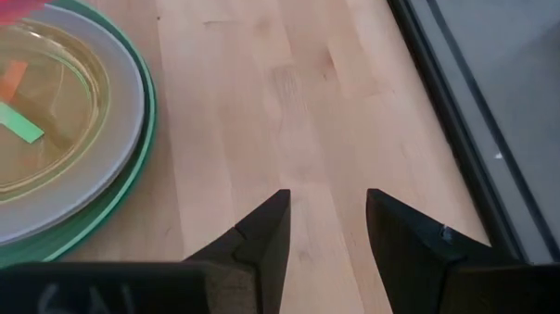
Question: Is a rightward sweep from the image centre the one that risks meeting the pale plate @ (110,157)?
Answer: no

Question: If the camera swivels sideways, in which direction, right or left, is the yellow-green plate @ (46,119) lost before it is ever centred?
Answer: right

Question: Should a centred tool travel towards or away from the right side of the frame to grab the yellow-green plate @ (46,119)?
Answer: away from

